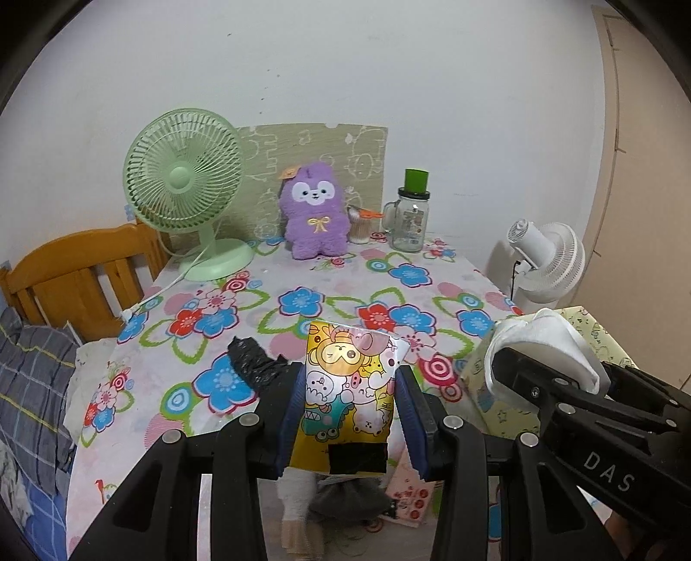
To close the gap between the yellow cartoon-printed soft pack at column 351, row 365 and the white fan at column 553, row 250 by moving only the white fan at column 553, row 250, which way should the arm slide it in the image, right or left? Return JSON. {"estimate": "left"}
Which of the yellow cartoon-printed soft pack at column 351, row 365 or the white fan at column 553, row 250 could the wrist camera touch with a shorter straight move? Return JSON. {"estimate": "the yellow cartoon-printed soft pack"}
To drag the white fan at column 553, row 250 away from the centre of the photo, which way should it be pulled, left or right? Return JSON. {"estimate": "right"}
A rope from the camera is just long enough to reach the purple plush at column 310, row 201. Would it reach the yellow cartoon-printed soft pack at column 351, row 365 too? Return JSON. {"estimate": "yes"}
